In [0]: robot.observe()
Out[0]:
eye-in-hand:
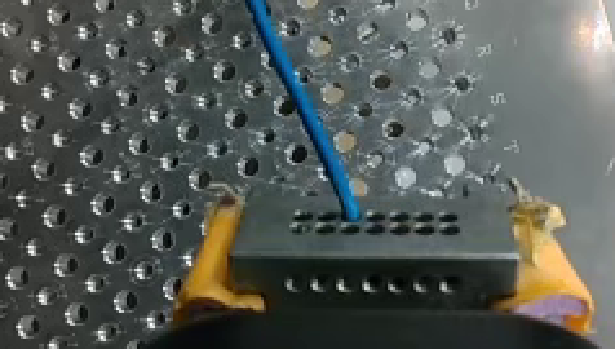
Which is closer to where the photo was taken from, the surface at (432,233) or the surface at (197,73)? The closer one is the surface at (432,233).
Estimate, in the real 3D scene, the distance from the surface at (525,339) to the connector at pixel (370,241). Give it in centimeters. 3 cm or so.
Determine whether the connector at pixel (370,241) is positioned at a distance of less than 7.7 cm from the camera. No
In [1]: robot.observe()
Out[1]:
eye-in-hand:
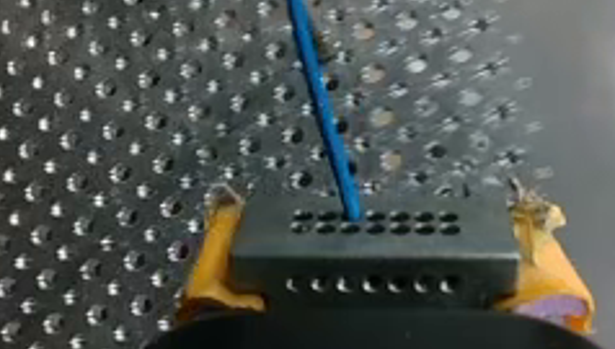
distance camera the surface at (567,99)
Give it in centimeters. Approximately 34 cm.
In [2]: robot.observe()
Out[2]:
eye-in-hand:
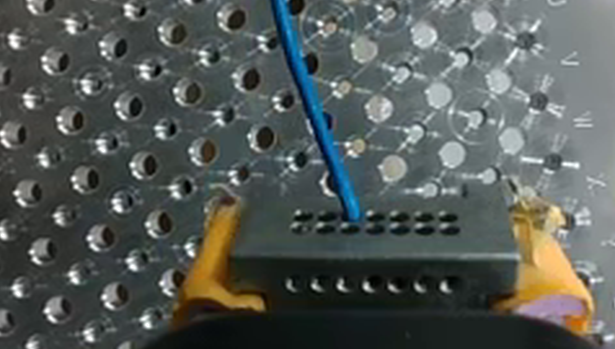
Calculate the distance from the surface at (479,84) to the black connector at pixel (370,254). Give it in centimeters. Best guess: 16 cm.
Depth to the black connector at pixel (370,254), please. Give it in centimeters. About 11 cm.
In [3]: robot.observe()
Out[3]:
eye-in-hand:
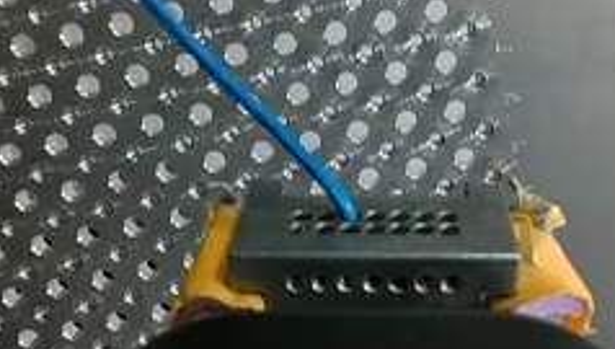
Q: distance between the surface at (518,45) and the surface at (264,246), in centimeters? That's roughly 24 cm.
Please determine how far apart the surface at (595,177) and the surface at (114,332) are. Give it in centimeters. Around 22 cm.
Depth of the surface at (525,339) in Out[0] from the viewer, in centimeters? 8 cm from the camera.
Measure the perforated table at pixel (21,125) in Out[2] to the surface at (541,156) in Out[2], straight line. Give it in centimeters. Close to 18 cm.
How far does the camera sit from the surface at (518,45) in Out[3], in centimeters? 32 cm from the camera.
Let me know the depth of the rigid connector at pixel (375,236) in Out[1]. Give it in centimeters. I'd say 11 cm.
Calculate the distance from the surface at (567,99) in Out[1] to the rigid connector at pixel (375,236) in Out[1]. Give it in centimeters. Somewhere around 25 cm.
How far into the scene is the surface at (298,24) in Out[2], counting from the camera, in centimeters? Depth: 27 cm.
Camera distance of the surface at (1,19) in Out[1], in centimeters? That's 39 cm.
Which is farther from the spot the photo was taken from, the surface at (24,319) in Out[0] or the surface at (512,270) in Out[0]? The farther one is the surface at (24,319) in Out[0].
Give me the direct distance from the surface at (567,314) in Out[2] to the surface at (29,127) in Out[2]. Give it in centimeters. The distance is about 21 cm.
